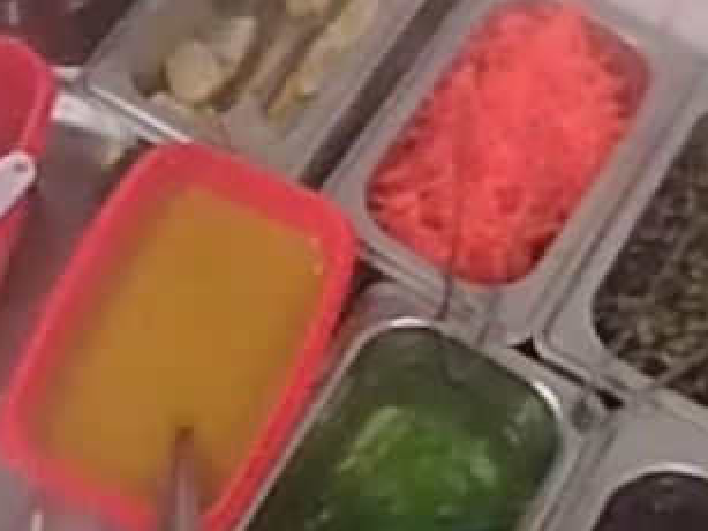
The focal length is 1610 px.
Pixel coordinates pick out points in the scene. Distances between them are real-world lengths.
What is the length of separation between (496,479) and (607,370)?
0.07m

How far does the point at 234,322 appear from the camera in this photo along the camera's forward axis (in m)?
0.71

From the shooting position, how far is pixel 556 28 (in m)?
0.78

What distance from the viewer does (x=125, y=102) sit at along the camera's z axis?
71.1 cm

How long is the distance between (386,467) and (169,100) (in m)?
0.21

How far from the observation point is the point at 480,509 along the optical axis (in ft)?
2.21

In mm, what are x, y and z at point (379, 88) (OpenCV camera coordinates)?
(11, -81, 751)

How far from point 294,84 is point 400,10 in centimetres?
6.1

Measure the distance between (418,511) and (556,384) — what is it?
8.1cm

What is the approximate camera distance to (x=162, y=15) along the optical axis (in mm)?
764

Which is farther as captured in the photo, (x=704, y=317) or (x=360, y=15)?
(x=360, y=15)

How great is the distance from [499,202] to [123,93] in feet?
0.56

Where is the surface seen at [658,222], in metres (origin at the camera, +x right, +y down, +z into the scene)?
(0.136, -0.019, 0.752)

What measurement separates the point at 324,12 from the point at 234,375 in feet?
0.66

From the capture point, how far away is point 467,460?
2.275 feet

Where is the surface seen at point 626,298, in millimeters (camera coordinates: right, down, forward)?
(118, 15, 726)

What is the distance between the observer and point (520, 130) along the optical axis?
29.16 inches

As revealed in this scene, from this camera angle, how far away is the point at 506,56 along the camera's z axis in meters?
0.76

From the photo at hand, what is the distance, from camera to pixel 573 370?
678mm
